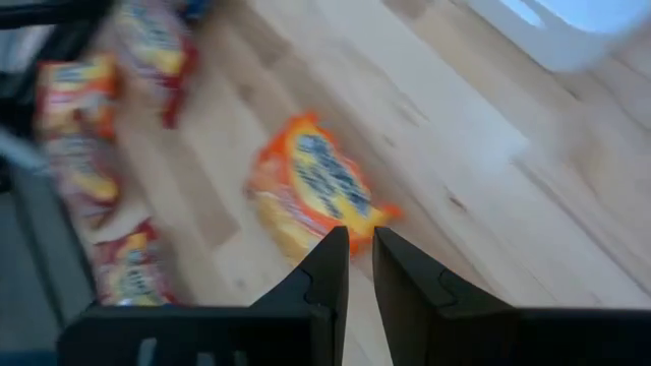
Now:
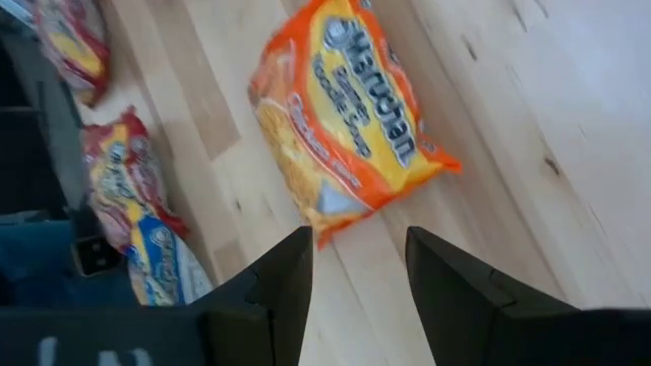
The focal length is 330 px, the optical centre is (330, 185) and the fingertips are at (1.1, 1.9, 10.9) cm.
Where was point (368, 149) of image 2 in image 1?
[339, 212]
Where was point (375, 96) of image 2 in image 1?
[339, 178]
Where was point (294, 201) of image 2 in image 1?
[289, 264]
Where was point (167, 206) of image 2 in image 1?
[176, 298]
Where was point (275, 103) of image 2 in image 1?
[269, 194]
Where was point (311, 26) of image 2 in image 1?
[288, 142]
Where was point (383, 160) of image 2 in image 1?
[351, 217]
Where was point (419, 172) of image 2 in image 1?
[376, 220]
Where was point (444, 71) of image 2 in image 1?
[378, 157]
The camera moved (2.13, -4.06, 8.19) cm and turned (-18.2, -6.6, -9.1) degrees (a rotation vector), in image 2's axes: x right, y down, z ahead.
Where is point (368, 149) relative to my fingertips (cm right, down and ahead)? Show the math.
Match in image 1: (339, 212)
Lens distortion: small
Corrected for the turn = (339, 212) rotated by (18.2, 6.6, 9.1) degrees = (382, 110)
Parallax in y = 110 − 149 = -39 px
Pixels from centre = 110 − 185 = -75 px
Depth = (focal length × move down − pixels from centre × move ahead) / parallax = (330 × (-4.06) − (-75) × 8.19) / (-39) = (-1339.8 − (-614.25)) / (-39) = -725.55 / (-39) = 18.6 cm
Right of the camera = (x − centre x) × depth / focal length = (368 − 330) × 18.6 / 330 = 2.1 cm
Down from the camera = (y − centre y) × depth / focal length = (149 − 185) × 18.6 / 330 = -2.0 cm
Offset = (right, down, depth) − fingertips = (2.1, -2.0, 18.6) − (1.1, 1.9, 10.9) = (1.0, -3.9, 7.7) cm
Between the fingers? no
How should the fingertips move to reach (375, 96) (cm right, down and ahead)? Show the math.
Match in image 1: (339, 178)
Lens distortion: small
Corrected for the turn = (339, 178) rotated by (18.2, 6.6, 9.1) degrees = (389, 73)
Parallax in y = 73 − 96 = -23 px
Pixels from centre = 73 − 185 = -112 px
Depth = (focal length × move down − pixels from centre × move ahead) / parallax = (330 × (-4.06) − (-112) × 8.19) / (-23) = (-1339.8 − (-917.28)) / (-23) = -422.52 / (-23) = 18.4 cm
Right of the camera = (x − centre x) × depth / focal length = (375 − 330) × 18.4 / 330 = 2.5 cm
Down from the camera = (y − centre y) × depth / focal length = (96 − 185) × 18.4 / 330 = -5.0 cm
Offset = (right, down, depth) − fingertips = (2.5, -5.0, 18.4) − (1.1, 1.9, 10.9) = (1.4, -6.9, 7.5) cm
Between the fingers? no
